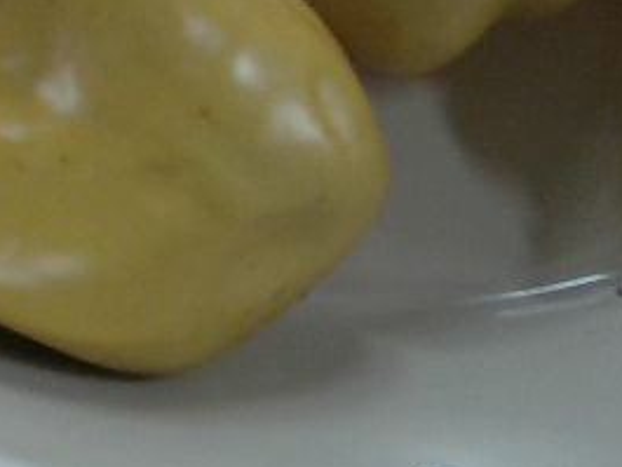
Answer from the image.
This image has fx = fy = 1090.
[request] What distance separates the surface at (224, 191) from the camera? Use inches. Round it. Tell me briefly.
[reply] Roughly 5 inches.
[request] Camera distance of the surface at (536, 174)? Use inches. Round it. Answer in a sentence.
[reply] The depth is 7 inches.
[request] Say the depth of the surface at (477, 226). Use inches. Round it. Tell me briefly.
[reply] 7 inches.
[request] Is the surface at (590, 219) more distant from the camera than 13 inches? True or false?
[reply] False
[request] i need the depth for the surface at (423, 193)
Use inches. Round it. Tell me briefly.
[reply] About 7 inches from the camera.
